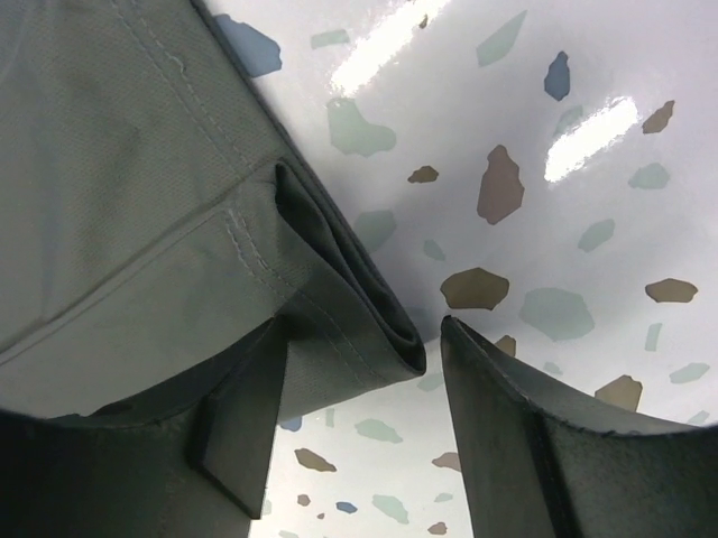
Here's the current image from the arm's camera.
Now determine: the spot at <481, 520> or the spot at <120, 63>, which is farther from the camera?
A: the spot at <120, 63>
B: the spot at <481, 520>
A
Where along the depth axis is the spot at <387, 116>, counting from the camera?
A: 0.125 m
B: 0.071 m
A
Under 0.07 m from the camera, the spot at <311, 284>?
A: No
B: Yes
A
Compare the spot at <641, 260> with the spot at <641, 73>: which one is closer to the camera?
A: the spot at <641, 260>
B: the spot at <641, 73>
B
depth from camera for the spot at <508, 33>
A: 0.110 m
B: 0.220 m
A
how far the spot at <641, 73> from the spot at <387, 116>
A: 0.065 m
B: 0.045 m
A
